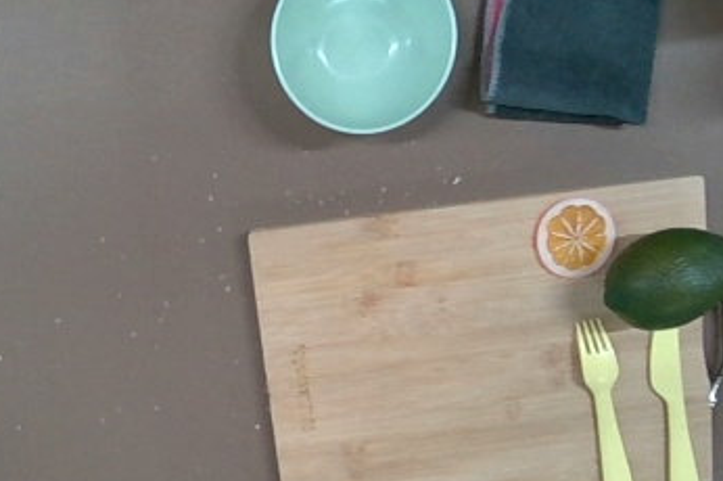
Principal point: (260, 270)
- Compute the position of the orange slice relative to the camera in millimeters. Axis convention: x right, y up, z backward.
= (226, 28, -575)
